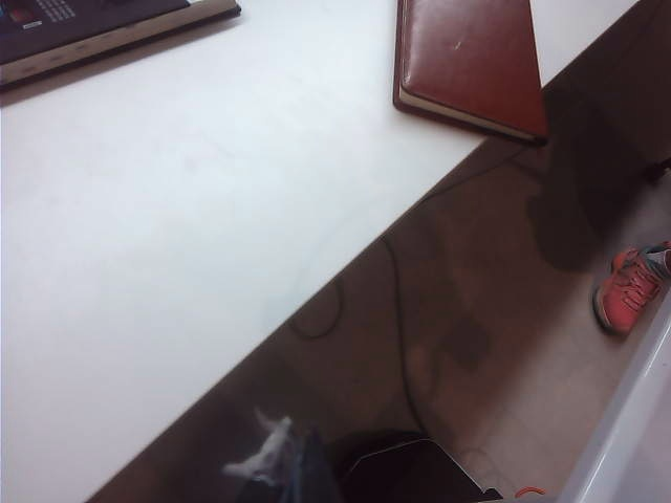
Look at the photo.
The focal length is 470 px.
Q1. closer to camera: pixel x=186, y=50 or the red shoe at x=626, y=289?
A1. pixel x=186, y=50

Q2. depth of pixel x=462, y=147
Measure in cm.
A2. 42.1

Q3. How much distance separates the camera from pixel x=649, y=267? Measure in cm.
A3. 129.6

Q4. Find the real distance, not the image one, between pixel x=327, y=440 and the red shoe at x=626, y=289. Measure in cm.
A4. 90.0

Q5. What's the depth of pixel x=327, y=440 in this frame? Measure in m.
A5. 1.006

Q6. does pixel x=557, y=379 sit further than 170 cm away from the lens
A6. no

